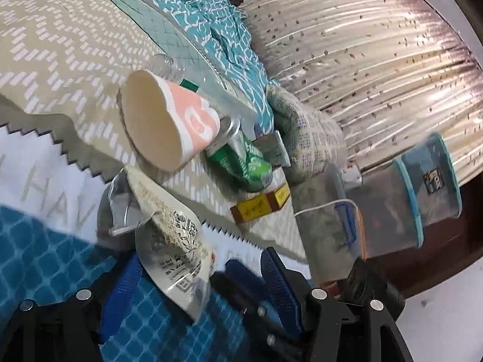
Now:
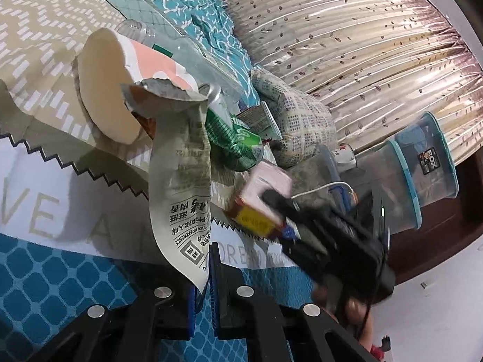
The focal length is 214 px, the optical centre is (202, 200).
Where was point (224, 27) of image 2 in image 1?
[242, 40]
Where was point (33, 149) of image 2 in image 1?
[95, 173]
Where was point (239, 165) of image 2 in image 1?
[250, 188]
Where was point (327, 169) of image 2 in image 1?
[334, 187]
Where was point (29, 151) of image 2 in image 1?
[93, 175]
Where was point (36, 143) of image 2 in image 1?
[97, 168]
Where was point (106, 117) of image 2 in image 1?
[149, 149]
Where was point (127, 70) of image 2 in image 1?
[169, 114]
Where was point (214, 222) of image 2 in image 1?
[227, 234]
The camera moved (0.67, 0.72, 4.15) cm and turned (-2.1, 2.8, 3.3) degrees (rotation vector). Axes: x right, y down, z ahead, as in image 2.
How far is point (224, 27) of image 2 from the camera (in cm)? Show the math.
Match in image 1: (242, 40)
Lens distortion: too large to triangulate
Depth ~ 131.4 cm
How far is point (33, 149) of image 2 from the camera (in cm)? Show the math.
Match in image 1: (95, 173)
Lens distortion: too large to triangulate
Depth ~ 7.6 cm
